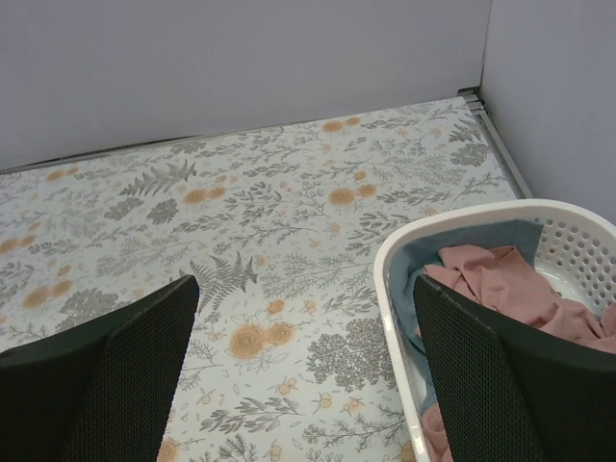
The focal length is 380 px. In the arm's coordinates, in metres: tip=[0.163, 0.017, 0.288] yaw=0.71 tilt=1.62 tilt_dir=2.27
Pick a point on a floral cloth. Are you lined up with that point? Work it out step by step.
Floral cloth: at (279, 216)
Where the gripper would land if lowered straight down: (367, 455)
Gap right in the image ≈ -0.103 m
Gap up in the image ≈ 0.337 m
Image right, in the arm's axes = (cos(yaw), sin(yaw)) = (cos(0.71), sin(0.71)) = (0.758, 0.652)
Image up, in the arm's axes = (-sin(yaw), cos(yaw)) = (-0.652, 0.758)
Move = gap right · image right + gap up · image up = -0.103 · (0.758, 0.652) + 0.337 · (-0.652, 0.758) = (-0.298, 0.188) m
New position = tip + move = (0.163, 0.017) + (-0.298, 0.188) = (-0.135, 0.205) m
Length of the move = √((-0.298)² + 0.188²) = 0.352 m
Lined up (within 0.02 m)? 0.352 ≥ 0.02, so no
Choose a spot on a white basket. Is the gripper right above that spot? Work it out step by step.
White basket: at (576, 252)
Where the gripper would land if lowered straight down: (367, 455)
Gap right in the image ≈ 0.244 m
Gap up in the image ≈ 0.173 m
Image right, in the arm's axes = (cos(yaw), sin(yaw)) = (cos(0.71), sin(0.71)) = (0.758, 0.652)
Image up, in the arm's axes = (-sin(yaw), cos(yaw)) = (-0.652, 0.758)
Move = gap right · image right + gap up · image up = 0.244 · (0.758, 0.652) + 0.173 · (-0.652, 0.758) = (0.072, 0.290) m
New position = tip + move = (0.163, 0.017) + (0.072, 0.290) = (0.235, 0.307) m
Length of the move = √(0.072² + 0.290²) = 0.299 m
Lined up (within 0.02 m)? 0.299 ≥ 0.02, so no
